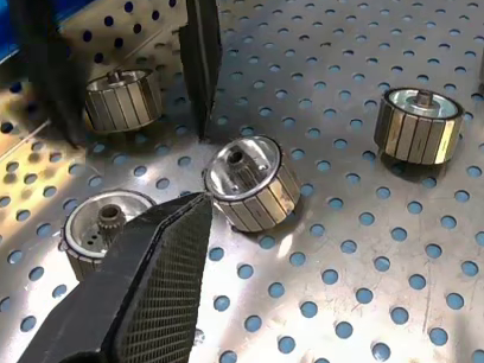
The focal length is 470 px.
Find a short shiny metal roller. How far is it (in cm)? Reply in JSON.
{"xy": [420, 121], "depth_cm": 19.6}
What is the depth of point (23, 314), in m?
0.177
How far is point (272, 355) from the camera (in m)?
0.167
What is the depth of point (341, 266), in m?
0.189
